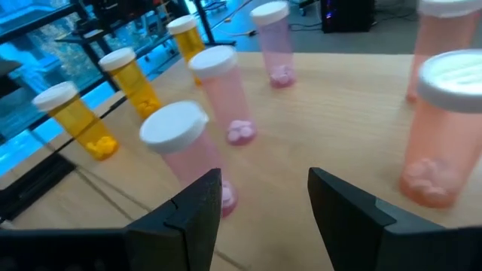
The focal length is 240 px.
- Sideways adjustment for the white-capped pink bottle at (269, 13)? I need it in inches.
- 0.2 inches right
- Would the gripper still be short of the white-capped pink bottle at (269, 13) after advancing 5 inches in the direction it points?
A) No B) Yes
- A)
